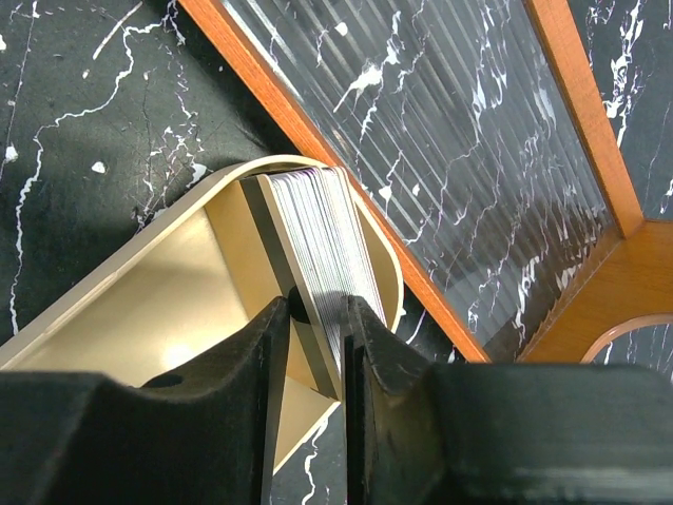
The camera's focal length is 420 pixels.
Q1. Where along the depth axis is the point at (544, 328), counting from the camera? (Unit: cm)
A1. approximately 30.5 cm

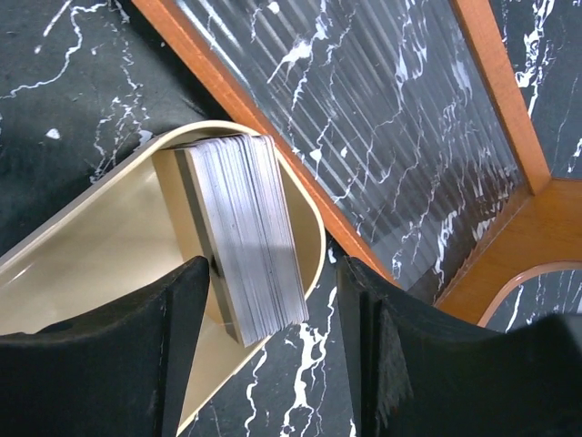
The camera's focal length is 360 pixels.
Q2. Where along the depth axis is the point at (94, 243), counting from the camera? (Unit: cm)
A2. approximately 16.4 cm

